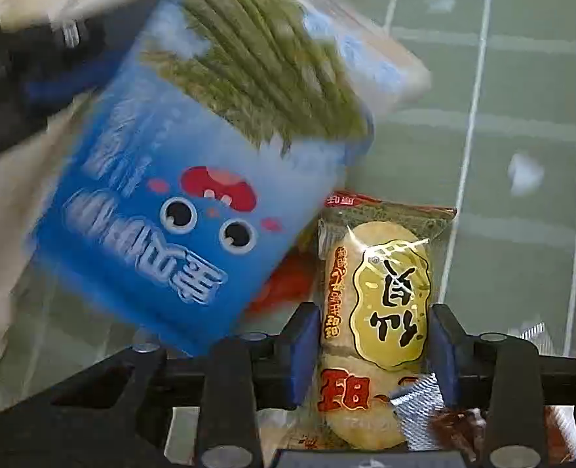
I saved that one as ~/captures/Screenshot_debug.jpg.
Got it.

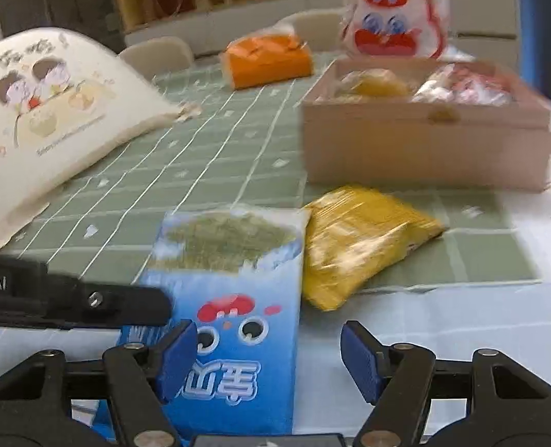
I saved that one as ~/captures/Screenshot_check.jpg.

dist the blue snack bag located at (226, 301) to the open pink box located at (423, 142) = 190 mm
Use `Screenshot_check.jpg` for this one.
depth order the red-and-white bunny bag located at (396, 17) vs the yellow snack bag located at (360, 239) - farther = the red-and-white bunny bag
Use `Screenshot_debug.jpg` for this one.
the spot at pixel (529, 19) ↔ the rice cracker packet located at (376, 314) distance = 184 mm
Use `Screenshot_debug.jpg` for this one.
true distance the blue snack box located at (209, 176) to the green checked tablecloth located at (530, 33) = 172 mm
